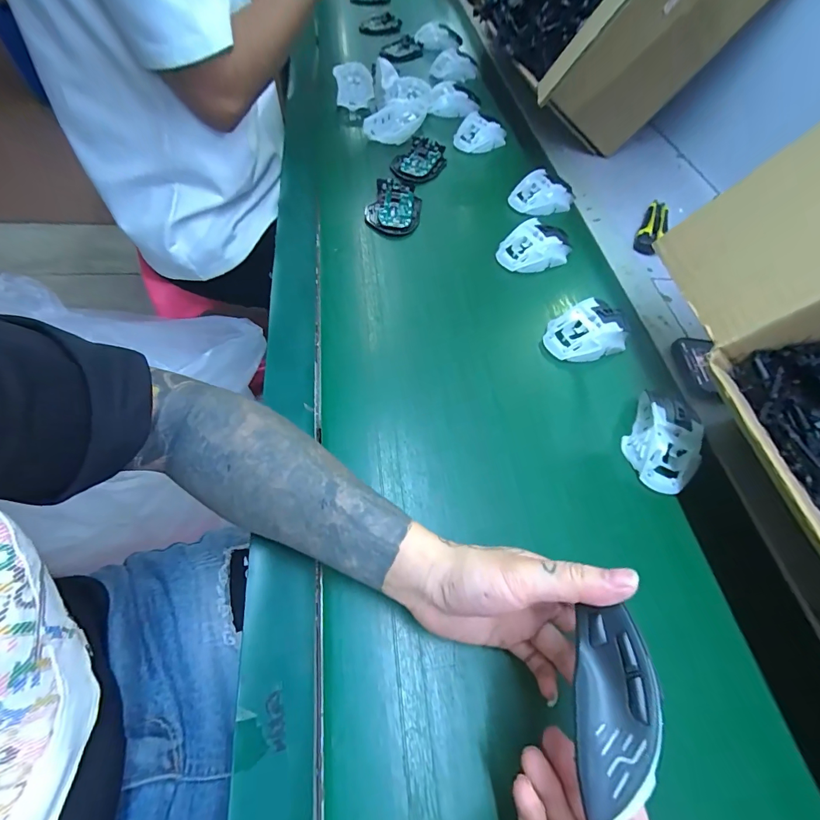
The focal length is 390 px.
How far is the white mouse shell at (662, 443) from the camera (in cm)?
38.1
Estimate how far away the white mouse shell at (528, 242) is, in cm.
52.1
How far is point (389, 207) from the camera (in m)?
0.539
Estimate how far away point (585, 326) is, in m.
0.435
